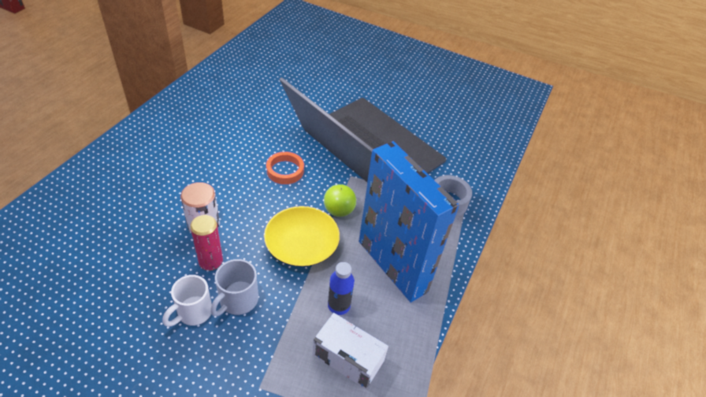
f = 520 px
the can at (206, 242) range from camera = 1.08 m
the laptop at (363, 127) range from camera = 1.51 m
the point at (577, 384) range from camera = 1.76 m
